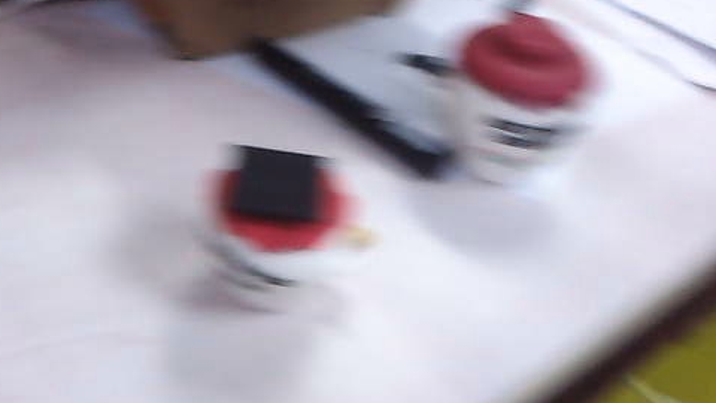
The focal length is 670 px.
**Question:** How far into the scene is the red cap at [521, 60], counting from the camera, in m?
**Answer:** 0.288

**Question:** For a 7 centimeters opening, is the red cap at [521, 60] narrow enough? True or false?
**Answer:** True

